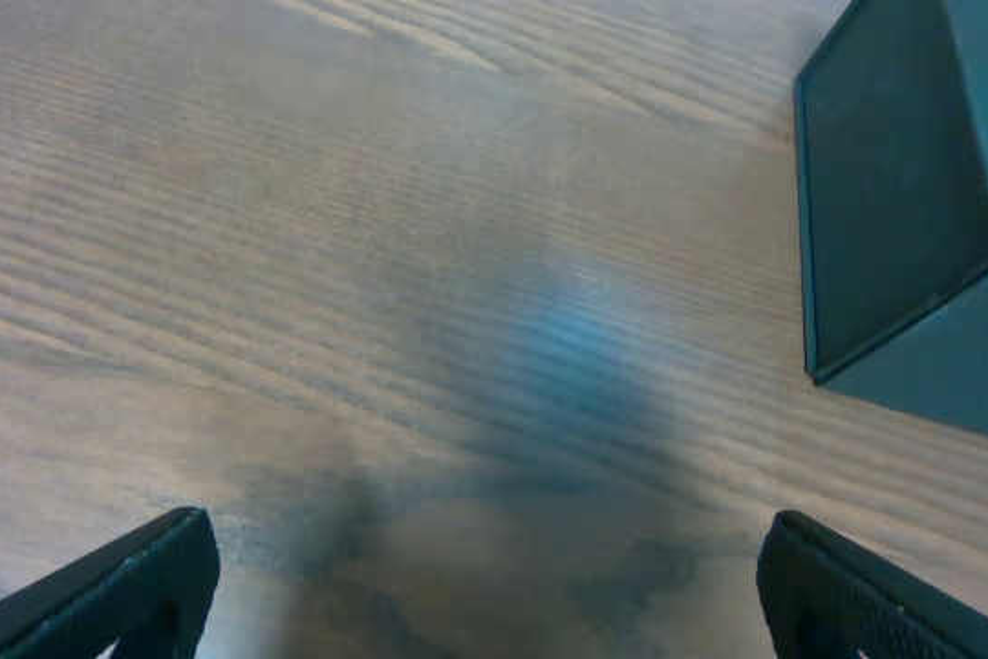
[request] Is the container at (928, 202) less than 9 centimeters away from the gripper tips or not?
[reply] No
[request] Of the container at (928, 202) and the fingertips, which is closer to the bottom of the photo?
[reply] The fingertips
